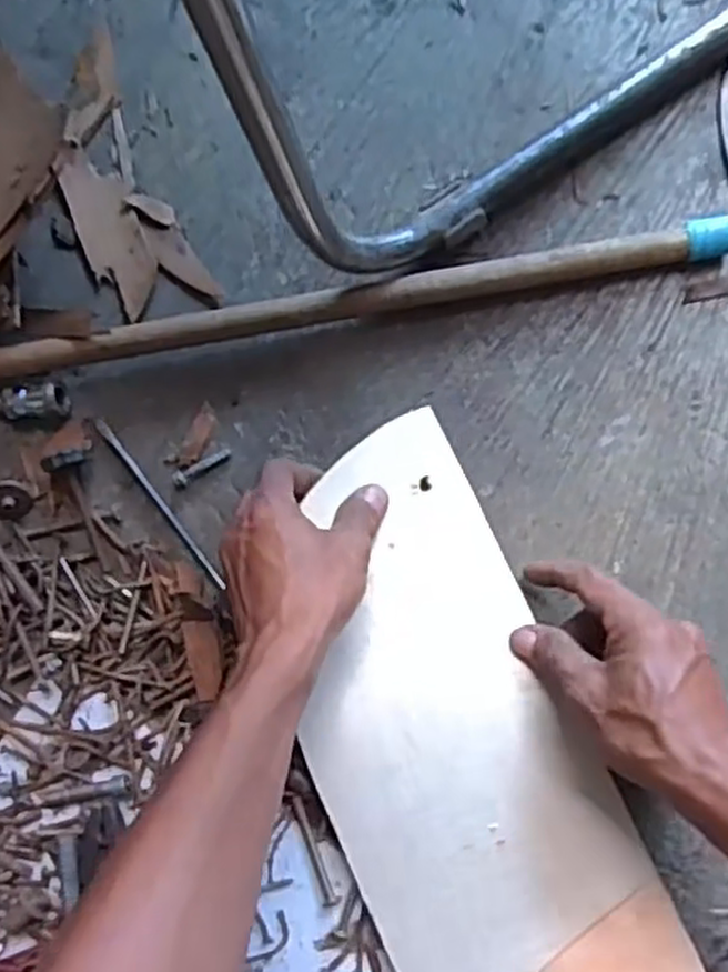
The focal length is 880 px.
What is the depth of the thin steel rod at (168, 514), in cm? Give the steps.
Edges: (95, 419), (225, 590)
Real span ≈ 13.7 cm
Span in pixels = √((225 − 95)² + (590 − 419)²) = 215 px
Distance from the camera = focal length × real span / span in pixels = 880 × 13.7 / 215 = 56.1 cm
